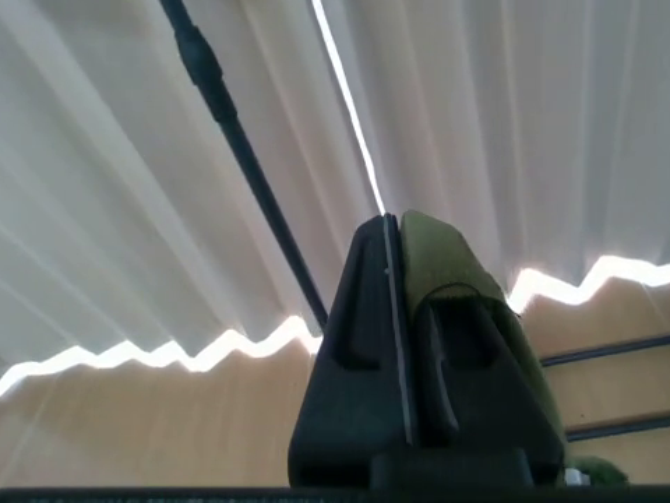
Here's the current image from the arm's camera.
How much further away from here is the surface at 279,393 than the surface at 612,98?
35.7 cm.
What's the 3D distance the surface at 490,253 to the surface at 279,393?
58.6 cm.
Please verify whether the lens is less than 40 cm from the surface at 490,253. True or false?
False.
In terms of distance from the camera, does the surface at 342,63 exceed the surface at 105,470? True or false?
False.
